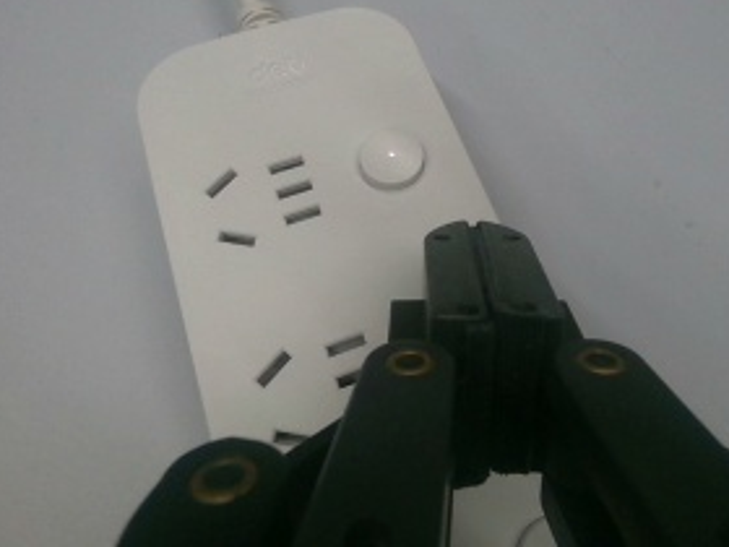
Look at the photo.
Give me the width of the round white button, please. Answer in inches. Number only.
0.6

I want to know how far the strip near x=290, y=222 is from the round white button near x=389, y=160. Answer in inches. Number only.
1.0

